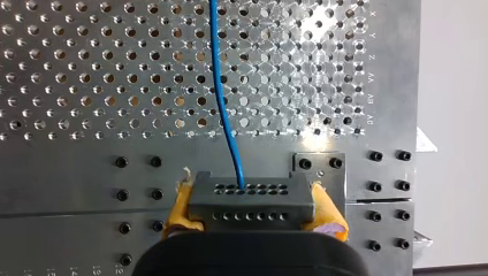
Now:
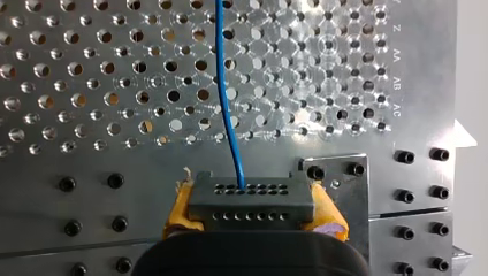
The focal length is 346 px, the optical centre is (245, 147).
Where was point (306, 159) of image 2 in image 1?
[298, 153]
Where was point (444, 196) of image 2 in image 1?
[407, 188]
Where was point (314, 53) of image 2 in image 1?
[307, 73]
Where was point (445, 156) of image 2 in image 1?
[408, 157]
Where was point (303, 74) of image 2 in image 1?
[298, 89]
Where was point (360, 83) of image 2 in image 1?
[342, 97]
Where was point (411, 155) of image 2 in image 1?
[380, 155]
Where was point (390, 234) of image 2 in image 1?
[363, 216]
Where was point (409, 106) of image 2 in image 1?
[379, 116]
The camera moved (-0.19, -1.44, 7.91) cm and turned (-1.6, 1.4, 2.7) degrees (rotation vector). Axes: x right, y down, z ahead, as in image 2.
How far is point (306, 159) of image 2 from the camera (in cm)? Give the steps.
Same point in image 1: (298, 153)
Lens distortion: small
Corrected for the turn = (298, 153) rotated by (1.6, -1.4, -2.7) degrees = (289, 141)
Parallax in y = 141 - 159 = -18 px
Pixels from centre = 141 - 147 = -6 px
Depth = (focal length * move down - pixels from centre * move ahead) / parallax = (346 * (-1.44) - (-6) * 7.91) / (-18) = (-498.24 - (-47.46)) / (-18) = -450.78 / (-18) = 25.0 cm
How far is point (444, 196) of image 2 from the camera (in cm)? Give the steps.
Same point in image 1: (407, 188)
Lens distortion: small
Corrected for the turn = (407, 188) rotated by (1.6, -1.4, -2.7) degrees = (398, 170)
Parallax in x = 398 - 444 = -46 px
Pixels from centre = 398 - 245 = 153 px
Depth = (focal length * move right - pixels from centre * move ahead) / parallax = (346 * (-0.19) - 153 * 7.91) / (-46) = (-65.74 - 1210.23) / (-46) = -1275.97 / (-46) = 27.7 cm
